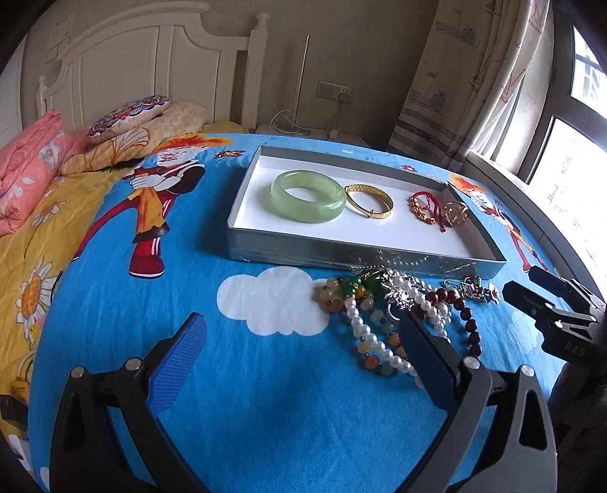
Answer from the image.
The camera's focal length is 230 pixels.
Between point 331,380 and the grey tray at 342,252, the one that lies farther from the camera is the grey tray at 342,252.
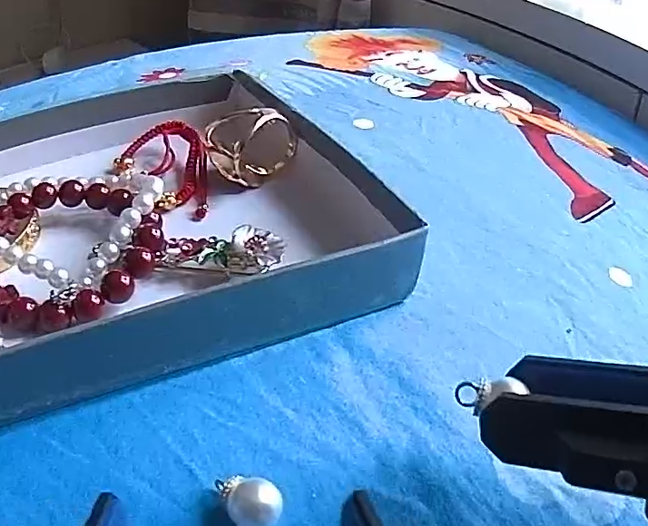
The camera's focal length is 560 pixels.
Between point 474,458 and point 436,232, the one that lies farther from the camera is point 436,232.
